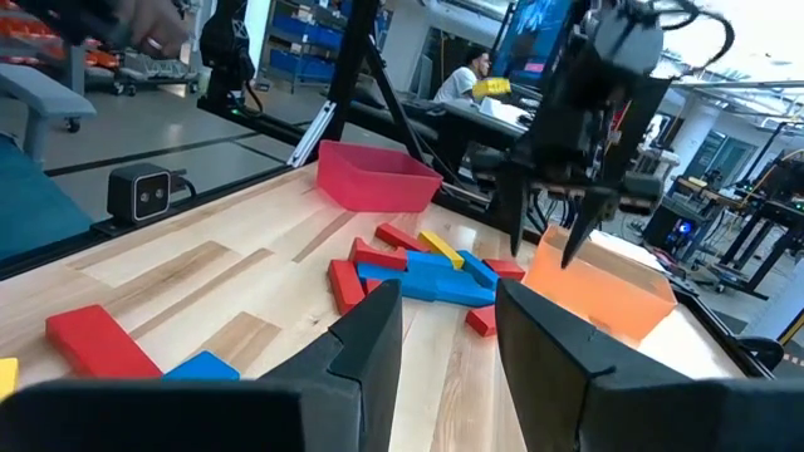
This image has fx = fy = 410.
In the comparison of the yellow bar at (436, 245) and the blue block at (202, 368), the gripper's nearest is the blue block.
The sideways and vertical offset from the gripper's axis to the red block at (104, 355) is 7.6 in left and 3.9 in down.
The forward distance from the fingertips along the gripper's pointing direction to the red block at (104, 355) is 4.0 in.
